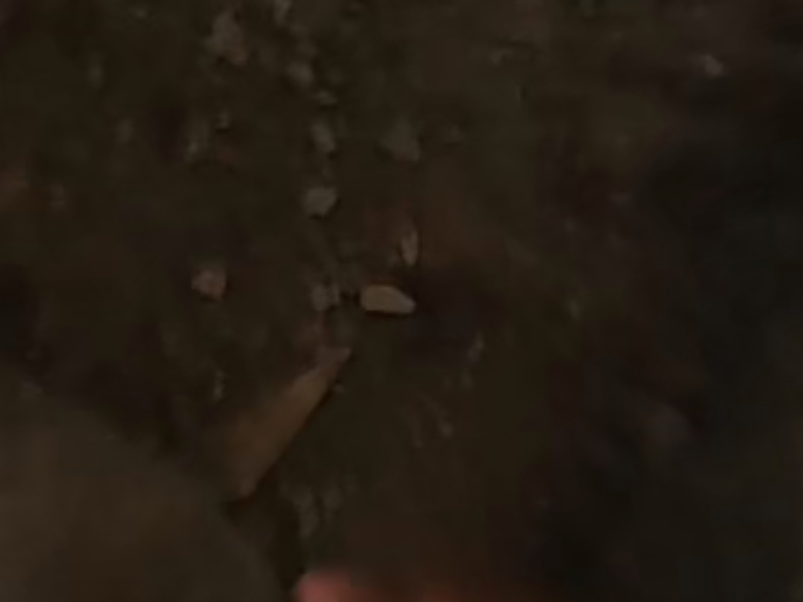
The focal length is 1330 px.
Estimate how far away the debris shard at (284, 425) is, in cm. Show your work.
Endpoints: (345, 347), (228, 497)
Physical size ≈ 7.2 cm
Size in pixels = √((345 − 228)² + (497 − 347)²) = 190 px
Depth = focal length × physical size ÷ size in pixels = 1330 × 7.2 ÷ 190 = 50.4 cm
